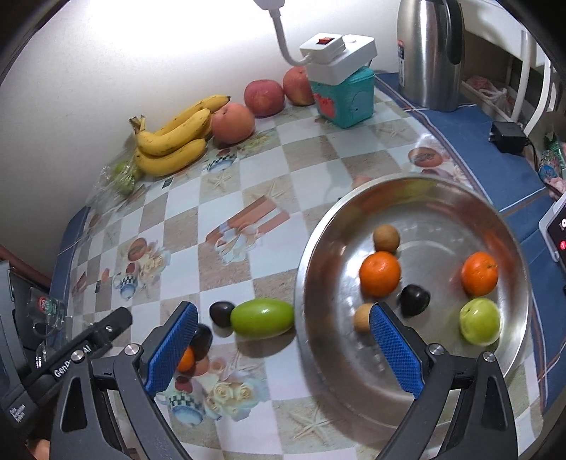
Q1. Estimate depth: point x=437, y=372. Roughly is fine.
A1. 2 inches

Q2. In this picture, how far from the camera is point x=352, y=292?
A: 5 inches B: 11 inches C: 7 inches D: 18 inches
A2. C

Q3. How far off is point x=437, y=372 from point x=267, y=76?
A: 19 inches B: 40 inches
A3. A

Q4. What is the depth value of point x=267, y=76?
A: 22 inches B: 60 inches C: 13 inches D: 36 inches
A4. C

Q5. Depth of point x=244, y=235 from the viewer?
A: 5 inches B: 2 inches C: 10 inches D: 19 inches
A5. C

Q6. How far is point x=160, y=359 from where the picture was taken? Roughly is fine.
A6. 3 inches

